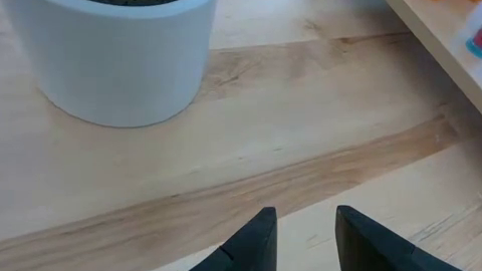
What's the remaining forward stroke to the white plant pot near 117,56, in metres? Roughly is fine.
0.04 metres

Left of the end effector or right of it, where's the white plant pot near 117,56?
left

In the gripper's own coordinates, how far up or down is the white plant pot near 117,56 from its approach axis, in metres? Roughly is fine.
up: 0.05 metres

